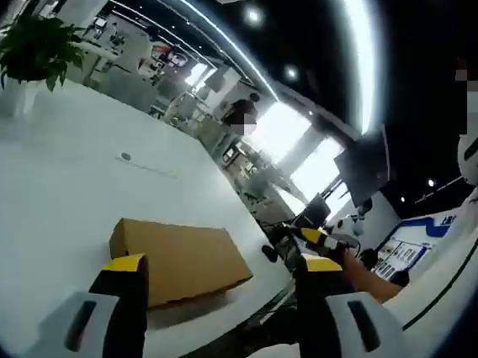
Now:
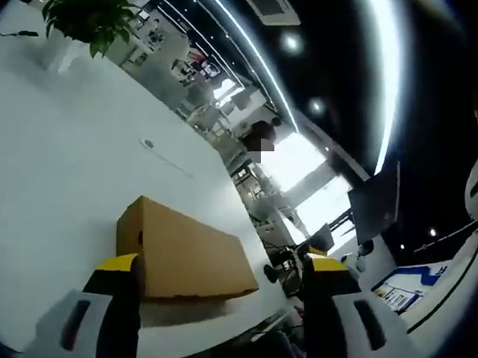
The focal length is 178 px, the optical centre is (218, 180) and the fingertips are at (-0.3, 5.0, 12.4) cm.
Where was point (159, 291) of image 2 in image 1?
[153, 301]
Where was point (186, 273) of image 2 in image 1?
[175, 279]
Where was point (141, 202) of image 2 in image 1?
[123, 224]
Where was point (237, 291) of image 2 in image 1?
[230, 283]
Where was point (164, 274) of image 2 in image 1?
[157, 283]
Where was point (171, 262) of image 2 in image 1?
[159, 273]
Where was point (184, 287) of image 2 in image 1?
[178, 291]
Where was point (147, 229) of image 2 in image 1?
[131, 248]
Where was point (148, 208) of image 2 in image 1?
[129, 229]
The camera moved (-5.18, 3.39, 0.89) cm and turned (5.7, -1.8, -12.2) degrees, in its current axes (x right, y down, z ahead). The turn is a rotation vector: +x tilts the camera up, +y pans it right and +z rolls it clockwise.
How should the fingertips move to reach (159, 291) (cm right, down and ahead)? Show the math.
In image 1: (153, 301)
Lens distortion: too large to triangulate
Depth ≈ 17.5 cm
Right of the camera ≈ -7.1 cm
Down from the camera ≈ 13.3 cm
From the fingertips = (right, down, depth) - fingertips = (-7.1, 13.3, 17.5) - (-0.3, 5.0, 12.4) = (-6.8, 8.3, 5.1) cm
Would the fingertips close on that exact spot? no
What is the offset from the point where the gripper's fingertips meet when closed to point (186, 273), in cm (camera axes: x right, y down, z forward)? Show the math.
In image 1: (175, 279)
Lens distortion: too large to triangulate
Depth ≈ 23.3 cm
Right of the camera ≈ -4.7 cm
Down from the camera ≈ 13.7 cm
From the fingertips = (right, down, depth) - fingertips = (-4.7, 13.7, 23.3) - (-0.3, 5.0, 12.4) = (-4.4, 8.7, 10.9) cm
Would the fingertips close on that exact spot? no
